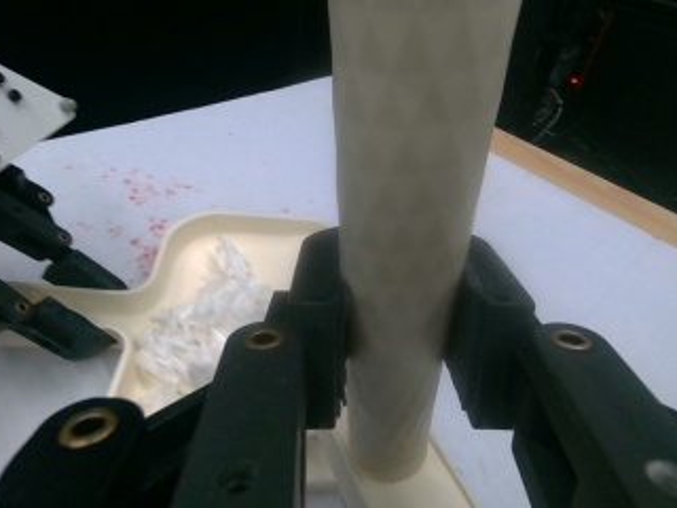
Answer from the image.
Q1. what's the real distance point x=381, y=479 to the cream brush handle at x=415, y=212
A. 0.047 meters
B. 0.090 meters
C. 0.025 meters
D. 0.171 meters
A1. B. 0.090 meters

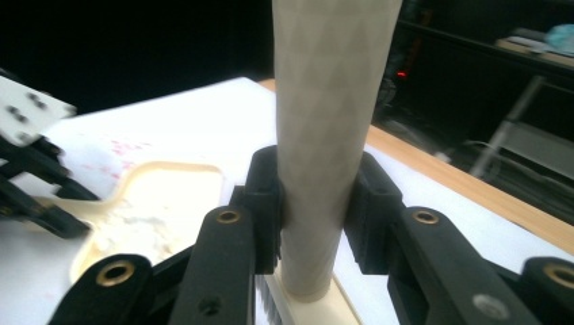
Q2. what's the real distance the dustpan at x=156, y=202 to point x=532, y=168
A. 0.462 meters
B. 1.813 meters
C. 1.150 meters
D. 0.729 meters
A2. B. 1.813 meters

